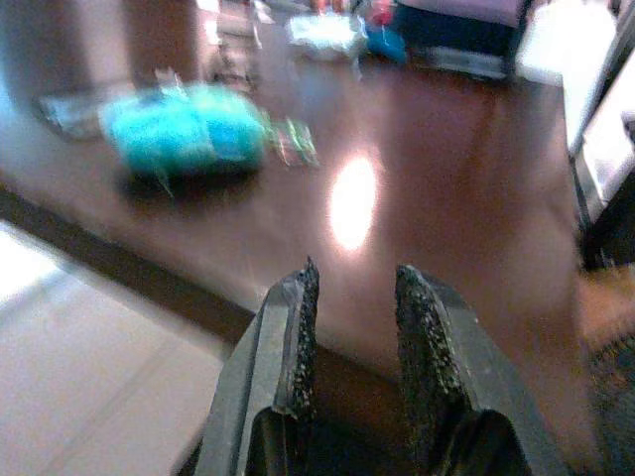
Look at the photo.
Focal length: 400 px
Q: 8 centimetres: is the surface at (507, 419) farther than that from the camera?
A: No.
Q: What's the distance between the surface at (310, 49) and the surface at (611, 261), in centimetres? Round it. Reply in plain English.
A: Measured in 3D, the distance from the surface at (310, 49) to the surface at (611, 261) is 79 centimetres.
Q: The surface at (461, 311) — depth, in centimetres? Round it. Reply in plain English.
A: Seen from the camera, the surface at (461, 311) lies at a depth of 8 centimetres.
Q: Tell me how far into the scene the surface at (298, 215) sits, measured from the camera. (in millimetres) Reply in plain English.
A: The distance between the lens and the surface at (298, 215) is 257 millimetres.
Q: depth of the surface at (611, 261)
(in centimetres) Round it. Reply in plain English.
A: Measured from the camera, the surface at (611, 261) is 88 centimetres away.
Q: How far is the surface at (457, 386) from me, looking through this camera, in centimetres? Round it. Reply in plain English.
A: The camera is separated from the surface at (457, 386) by 7 centimetres.
